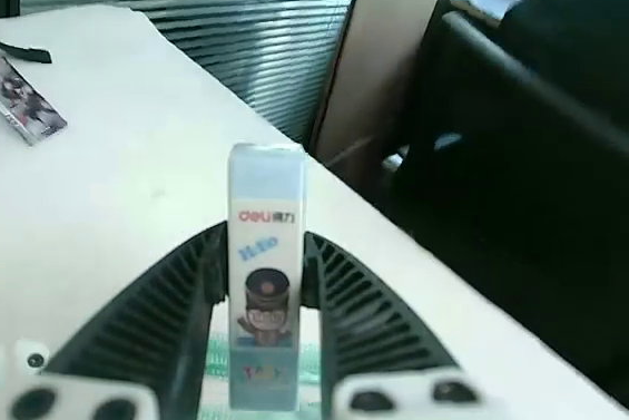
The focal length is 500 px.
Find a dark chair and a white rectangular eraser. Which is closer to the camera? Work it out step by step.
Dark chair: at (540, 172), depth ≈ 65.6 cm
White rectangular eraser: at (267, 195), depth ≈ 12.1 cm
Compare the depths: 12.1 < 65.6
Answer: white rectangular eraser
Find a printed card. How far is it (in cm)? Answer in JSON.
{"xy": [15, 100], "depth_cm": 51.0}
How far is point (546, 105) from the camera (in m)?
0.599
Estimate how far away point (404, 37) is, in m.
1.659
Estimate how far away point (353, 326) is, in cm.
9.6
